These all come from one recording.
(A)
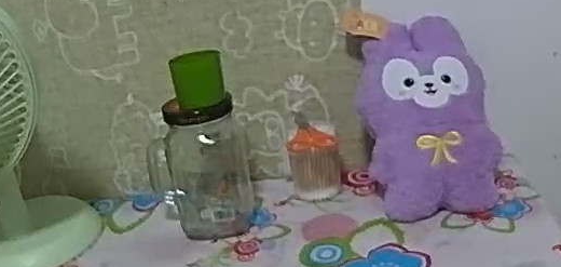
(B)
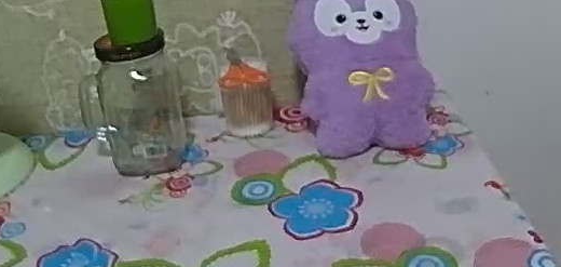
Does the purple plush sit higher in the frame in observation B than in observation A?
Yes
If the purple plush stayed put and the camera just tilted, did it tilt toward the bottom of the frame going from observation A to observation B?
Yes
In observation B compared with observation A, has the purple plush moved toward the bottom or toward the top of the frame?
Toward the top
